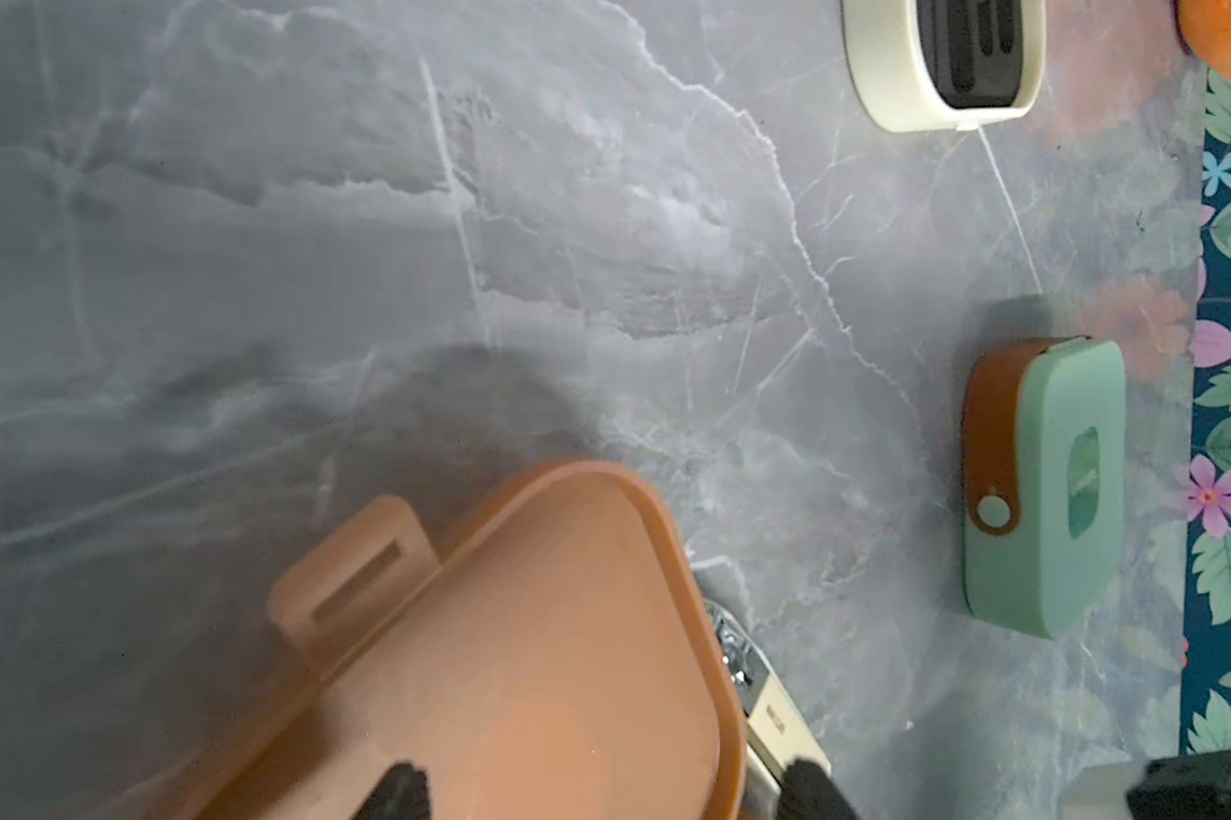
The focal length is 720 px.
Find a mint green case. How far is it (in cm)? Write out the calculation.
Position in the image: (1042, 570)
Edges: (1042, 635), (1045, 351)
Size in the image = sqrt((1045 - 1042)^2 + (635 - 351)^2) = 284 px
Actual size: about 10.3 cm
Distance from the camera = focal length * actual size / size in the image = 720 * 10.3 / 284 = 26.1 cm
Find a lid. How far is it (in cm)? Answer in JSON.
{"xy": [525, 669], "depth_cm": 13.1}
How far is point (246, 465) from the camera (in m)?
0.111
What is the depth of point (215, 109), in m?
0.106
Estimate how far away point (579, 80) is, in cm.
14.9
